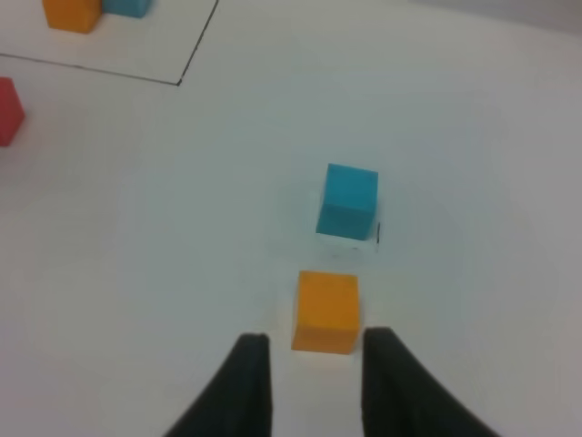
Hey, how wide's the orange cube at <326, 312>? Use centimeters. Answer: 4.0 cm
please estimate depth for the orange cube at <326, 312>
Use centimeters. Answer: 35.0 cm
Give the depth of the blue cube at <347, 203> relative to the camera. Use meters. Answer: 0.410 m
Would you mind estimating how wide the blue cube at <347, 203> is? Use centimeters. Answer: 4.1 cm
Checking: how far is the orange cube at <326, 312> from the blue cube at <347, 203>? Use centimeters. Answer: 9.5 cm
